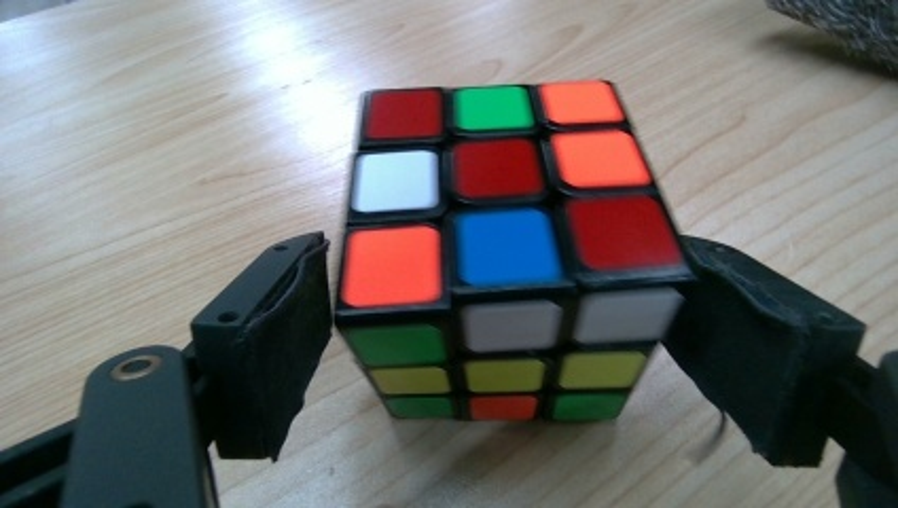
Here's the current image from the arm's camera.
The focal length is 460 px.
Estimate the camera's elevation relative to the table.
115 mm.
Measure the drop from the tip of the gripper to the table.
22 mm.
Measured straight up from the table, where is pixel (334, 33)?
0 mm.
